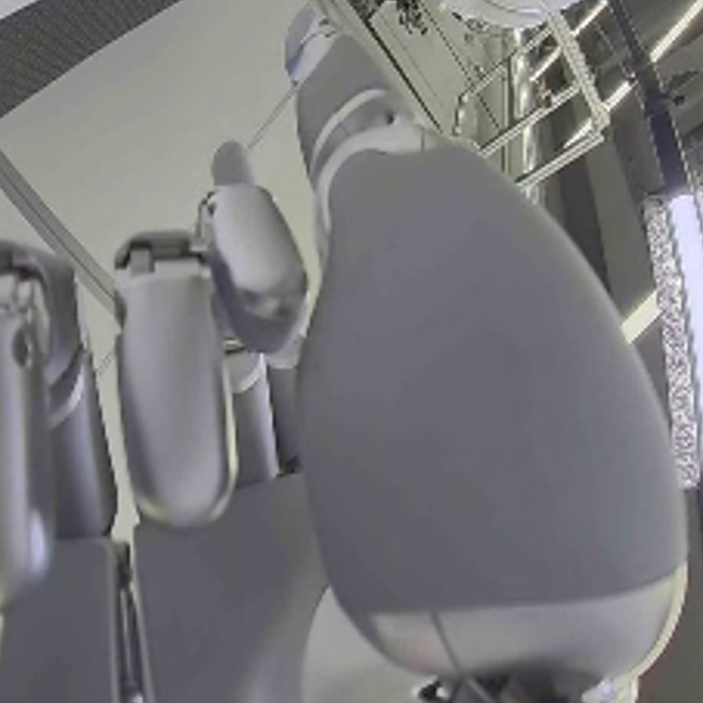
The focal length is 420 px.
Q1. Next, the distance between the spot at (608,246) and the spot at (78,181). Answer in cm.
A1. 316.8 centimetres

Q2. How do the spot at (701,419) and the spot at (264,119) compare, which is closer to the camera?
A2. The spot at (701,419)

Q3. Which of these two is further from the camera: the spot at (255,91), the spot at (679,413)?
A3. The spot at (255,91)

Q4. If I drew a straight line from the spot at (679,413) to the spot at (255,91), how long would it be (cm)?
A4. 129.3 centimetres

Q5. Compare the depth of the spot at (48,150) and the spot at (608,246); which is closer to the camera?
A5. The spot at (48,150)

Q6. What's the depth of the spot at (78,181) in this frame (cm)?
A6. 87.3 centimetres

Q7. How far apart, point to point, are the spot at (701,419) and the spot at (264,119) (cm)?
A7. 129.8 centimetres

